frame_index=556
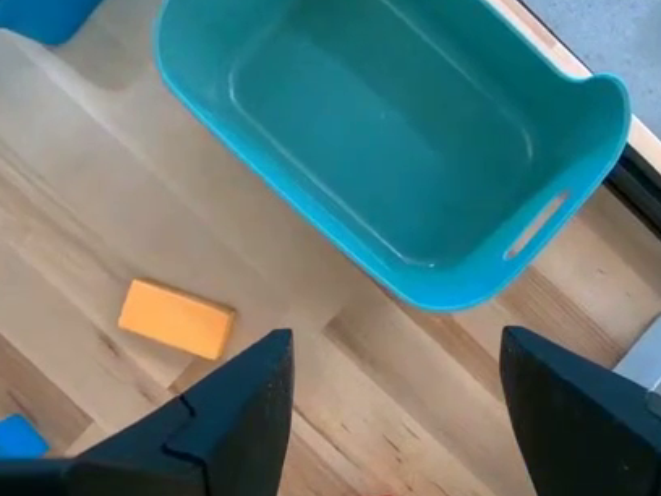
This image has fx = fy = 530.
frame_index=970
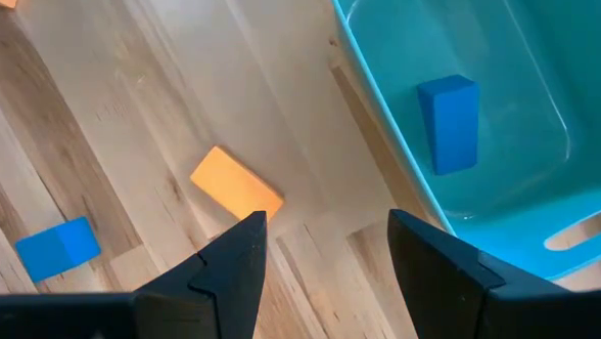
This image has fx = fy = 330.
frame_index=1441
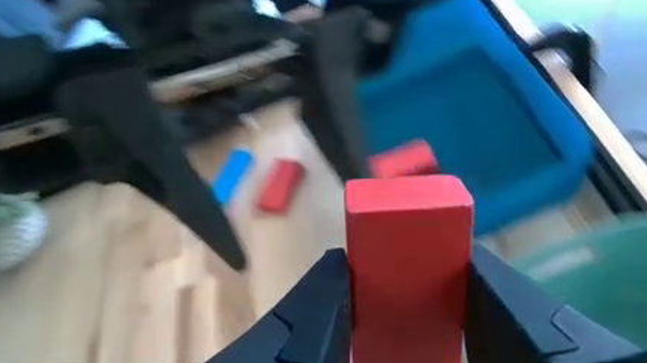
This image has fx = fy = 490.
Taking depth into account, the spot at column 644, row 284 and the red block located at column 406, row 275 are 12.4 inches apart.
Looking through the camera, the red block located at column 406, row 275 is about 3.8 inches away.
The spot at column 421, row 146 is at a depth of 18.2 inches.
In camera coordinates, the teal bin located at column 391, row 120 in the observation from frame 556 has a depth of 12.6 inches.
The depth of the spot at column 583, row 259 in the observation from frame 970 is 6.5 inches.
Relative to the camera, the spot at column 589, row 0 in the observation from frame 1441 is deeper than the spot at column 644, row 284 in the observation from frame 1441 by 58.8 inches.
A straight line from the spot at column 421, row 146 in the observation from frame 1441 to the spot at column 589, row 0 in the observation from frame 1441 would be 70.0 inches long.
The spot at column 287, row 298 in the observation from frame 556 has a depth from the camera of 12.8 inches.
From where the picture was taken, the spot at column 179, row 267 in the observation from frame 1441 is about 20.7 inches away.
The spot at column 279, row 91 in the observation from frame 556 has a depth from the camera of 12.6 inches.
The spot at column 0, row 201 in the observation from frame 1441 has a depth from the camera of 22.2 inches.
